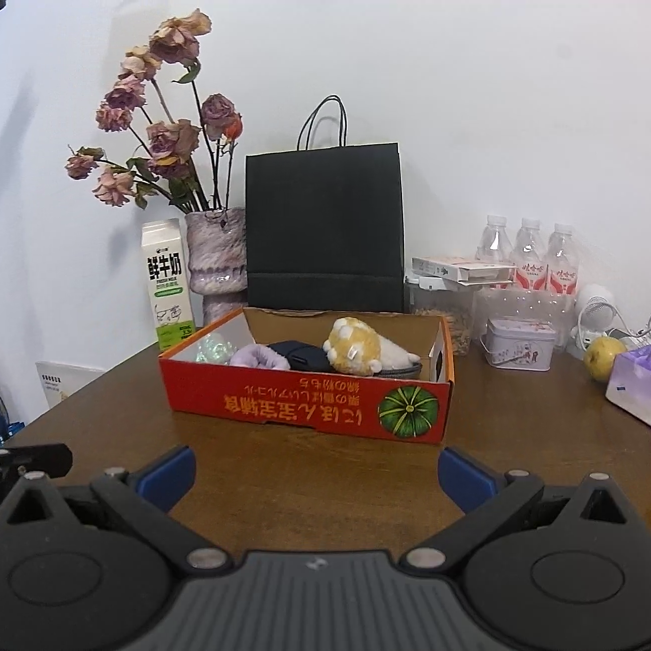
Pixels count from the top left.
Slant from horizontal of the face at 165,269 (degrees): 89
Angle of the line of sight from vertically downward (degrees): 73
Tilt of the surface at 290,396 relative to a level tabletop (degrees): 88
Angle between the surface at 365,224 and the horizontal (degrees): 90
